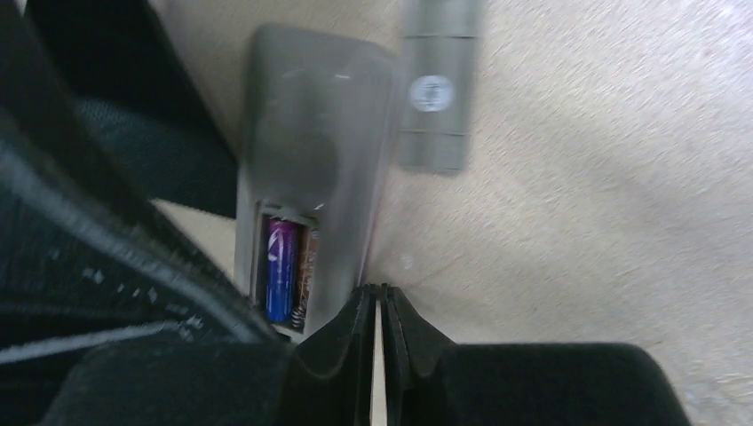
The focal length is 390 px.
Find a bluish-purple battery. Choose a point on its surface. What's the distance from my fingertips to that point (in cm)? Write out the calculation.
Where the fingertips would meet: at (378, 286), depth ≈ 14.8 cm
Bluish-purple battery: at (283, 230), depth ≈ 13.7 cm
Ahead = object depth - fingertip depth = 13.7 - 14.8 = -1.1 cm
Right of the fingertips ≈ -3.4 cm
Down from the fingertips ≈ -2.2 cm
Straight-line distance = √(ahead² + right² + down²) = √((-1.1)² + (-3.4)² + (-2.2)²) = 4.2 cm
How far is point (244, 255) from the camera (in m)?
0.146
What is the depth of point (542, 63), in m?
0.114
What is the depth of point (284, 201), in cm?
13.9
